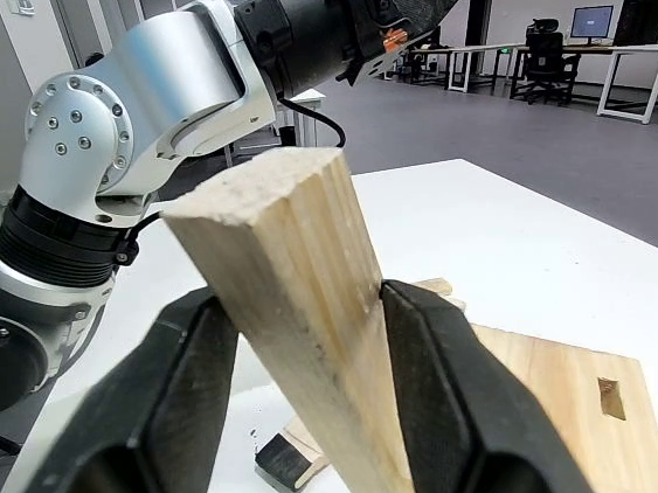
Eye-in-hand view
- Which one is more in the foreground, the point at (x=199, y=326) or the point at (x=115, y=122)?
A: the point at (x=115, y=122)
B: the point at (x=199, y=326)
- B
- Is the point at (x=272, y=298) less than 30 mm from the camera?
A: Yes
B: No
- B
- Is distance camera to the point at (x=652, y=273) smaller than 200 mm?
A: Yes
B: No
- B
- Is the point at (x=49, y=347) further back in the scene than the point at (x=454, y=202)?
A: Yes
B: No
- B
